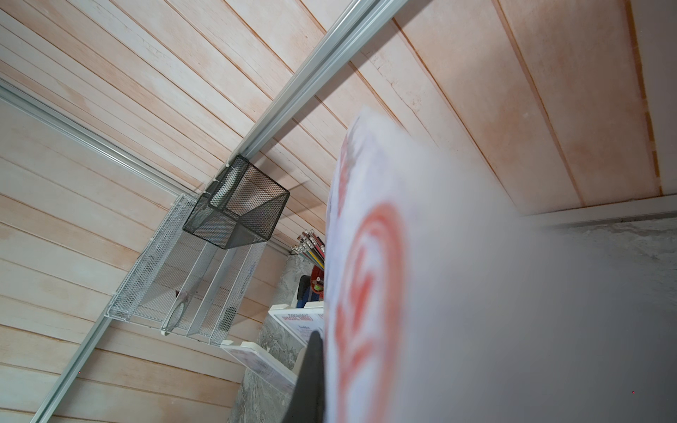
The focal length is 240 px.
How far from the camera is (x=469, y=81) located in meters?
0.266

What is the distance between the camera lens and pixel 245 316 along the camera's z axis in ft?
2.802

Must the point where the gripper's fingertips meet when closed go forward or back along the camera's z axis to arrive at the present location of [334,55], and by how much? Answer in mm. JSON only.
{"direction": "forward", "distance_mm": 166}

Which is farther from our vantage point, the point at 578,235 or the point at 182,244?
the point at 182,244

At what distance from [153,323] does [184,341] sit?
0.398ft

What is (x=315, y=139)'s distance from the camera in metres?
0.427

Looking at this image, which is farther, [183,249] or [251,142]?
[183,249]

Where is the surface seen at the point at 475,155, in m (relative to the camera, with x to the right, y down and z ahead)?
(0.218, -0.071, 0.340)

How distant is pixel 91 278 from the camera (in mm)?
652

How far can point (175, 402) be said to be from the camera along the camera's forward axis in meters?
0.709

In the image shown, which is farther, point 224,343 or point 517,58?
point 224,343

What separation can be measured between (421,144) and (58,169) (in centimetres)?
92.4

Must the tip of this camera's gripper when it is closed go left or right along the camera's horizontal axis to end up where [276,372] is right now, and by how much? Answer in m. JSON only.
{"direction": "left", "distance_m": 0.087}

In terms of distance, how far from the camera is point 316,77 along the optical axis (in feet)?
0.928

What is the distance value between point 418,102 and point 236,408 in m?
0.927

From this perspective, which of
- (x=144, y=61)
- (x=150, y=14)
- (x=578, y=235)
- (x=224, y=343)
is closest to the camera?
(x=578, y=235)

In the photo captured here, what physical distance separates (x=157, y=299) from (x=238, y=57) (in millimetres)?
697

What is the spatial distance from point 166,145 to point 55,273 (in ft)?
1.389

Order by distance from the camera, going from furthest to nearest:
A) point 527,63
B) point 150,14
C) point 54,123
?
point 54,123
point 150,14
point 527,63

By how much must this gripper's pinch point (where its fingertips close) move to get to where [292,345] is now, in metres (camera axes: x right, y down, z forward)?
(-0.094, 0.314, 0.579)

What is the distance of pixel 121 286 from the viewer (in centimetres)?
63.0

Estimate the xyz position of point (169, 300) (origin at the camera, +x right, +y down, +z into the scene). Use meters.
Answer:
(-0.477, 0.264, 0.725)

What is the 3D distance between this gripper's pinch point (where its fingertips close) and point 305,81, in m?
0.277

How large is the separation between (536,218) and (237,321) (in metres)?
0.872

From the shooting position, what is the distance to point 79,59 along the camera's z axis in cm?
45.6

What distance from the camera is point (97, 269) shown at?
660 millimetres

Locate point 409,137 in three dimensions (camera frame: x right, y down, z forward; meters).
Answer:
(0.123, -0.098, 0.345)
